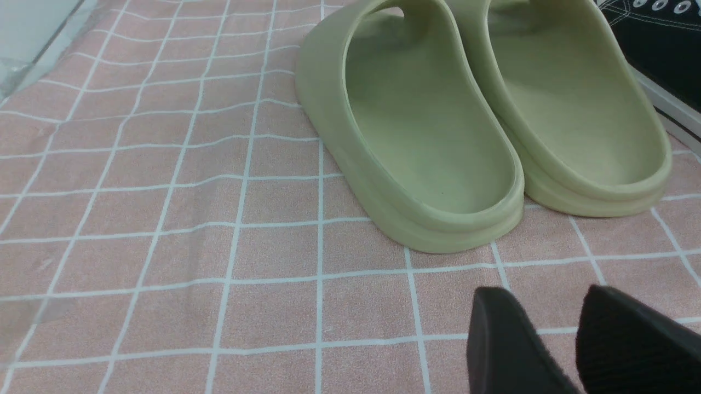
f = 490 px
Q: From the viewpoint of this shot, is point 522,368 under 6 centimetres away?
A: no
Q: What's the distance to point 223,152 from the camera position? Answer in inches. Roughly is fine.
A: 13 inches
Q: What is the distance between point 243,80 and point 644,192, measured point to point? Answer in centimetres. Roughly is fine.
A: 29 centimetres
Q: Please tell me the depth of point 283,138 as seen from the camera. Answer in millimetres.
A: 337 millimetres
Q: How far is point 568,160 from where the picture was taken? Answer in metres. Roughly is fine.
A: 0.28 metres
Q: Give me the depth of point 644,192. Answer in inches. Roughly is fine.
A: 10 inches
